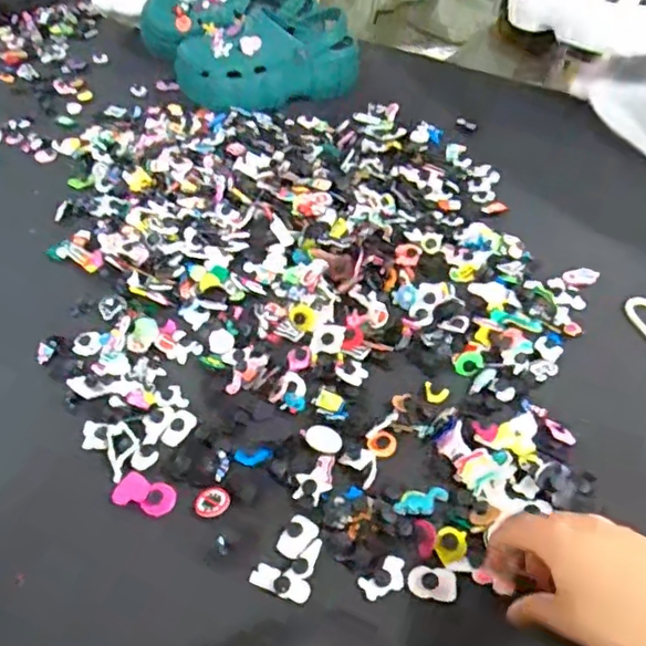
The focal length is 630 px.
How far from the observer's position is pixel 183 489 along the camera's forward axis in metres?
0.482

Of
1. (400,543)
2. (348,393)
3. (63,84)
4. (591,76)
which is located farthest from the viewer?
(63,84)

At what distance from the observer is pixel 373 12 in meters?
1.449

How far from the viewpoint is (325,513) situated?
460 mm

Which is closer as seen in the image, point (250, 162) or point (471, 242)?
point (471, 242)

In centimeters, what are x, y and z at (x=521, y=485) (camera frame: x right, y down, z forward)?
(14.9, 12.1, 47.2)

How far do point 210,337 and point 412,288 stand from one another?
198 millimetres

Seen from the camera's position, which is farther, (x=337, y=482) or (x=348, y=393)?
(x=348, y=393)

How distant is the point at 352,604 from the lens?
1.371 feet

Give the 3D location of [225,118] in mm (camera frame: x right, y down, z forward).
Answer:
(-126, -263, 808)

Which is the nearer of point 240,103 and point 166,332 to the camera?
point 166,332

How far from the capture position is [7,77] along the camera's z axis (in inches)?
38.22

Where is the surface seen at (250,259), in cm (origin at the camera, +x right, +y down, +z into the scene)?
(-7.7, -6.7, 66.5)

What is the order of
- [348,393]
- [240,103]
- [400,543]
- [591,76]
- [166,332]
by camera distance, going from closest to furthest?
[400,543]
[348,393]
[166,332]
[591,76]
[240,103]

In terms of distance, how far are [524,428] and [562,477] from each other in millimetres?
50

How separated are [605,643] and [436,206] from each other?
495mm

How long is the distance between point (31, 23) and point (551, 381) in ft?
3.564

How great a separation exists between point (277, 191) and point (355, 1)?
3.016ft

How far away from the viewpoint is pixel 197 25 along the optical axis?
90.4 cm

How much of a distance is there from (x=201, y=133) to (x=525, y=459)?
1.787 ft

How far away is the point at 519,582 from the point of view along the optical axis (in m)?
0.413

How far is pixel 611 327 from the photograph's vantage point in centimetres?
58.4

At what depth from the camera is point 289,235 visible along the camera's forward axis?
67.4 cm
